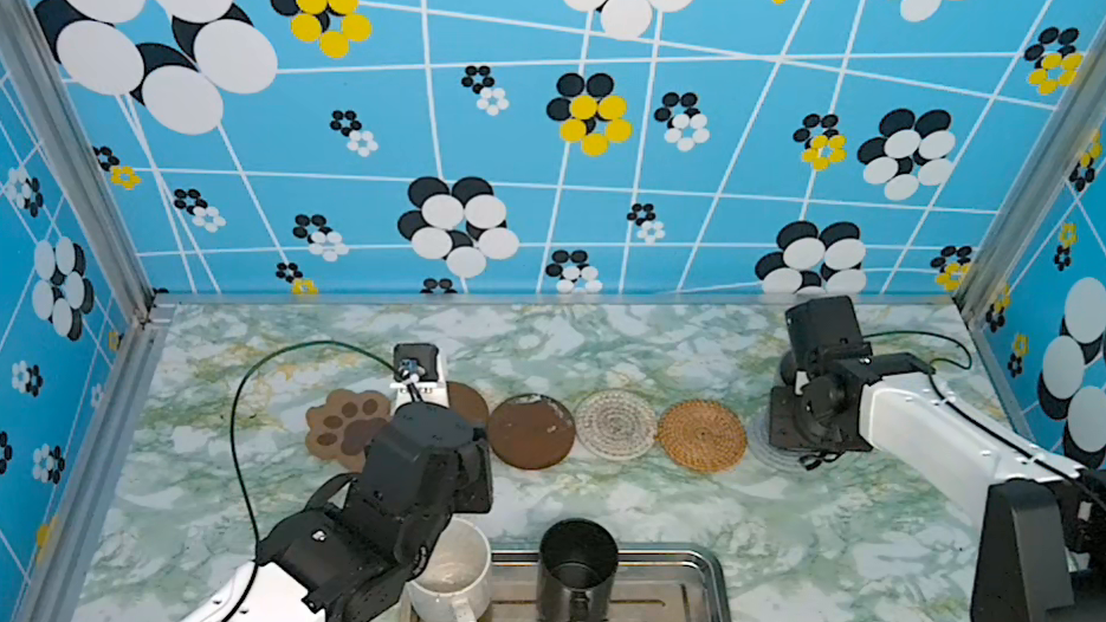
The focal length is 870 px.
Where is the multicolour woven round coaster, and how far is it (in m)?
(613, 426), 1.085 m
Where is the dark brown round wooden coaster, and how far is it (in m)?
(465, 402), 1.113 m
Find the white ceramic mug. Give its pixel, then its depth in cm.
(459, 574), 95.0 cm
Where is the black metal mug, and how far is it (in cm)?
(579, 558), 91.8 cm
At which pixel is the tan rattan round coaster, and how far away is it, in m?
(700, 435), 1.080 m
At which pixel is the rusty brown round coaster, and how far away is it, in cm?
(531, 429), 108.9 cm
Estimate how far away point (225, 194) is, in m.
1.14
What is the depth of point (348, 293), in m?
1.23
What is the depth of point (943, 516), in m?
1.01
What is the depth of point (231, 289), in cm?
126.2
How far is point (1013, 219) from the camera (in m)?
1.13
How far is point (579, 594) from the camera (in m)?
0.87
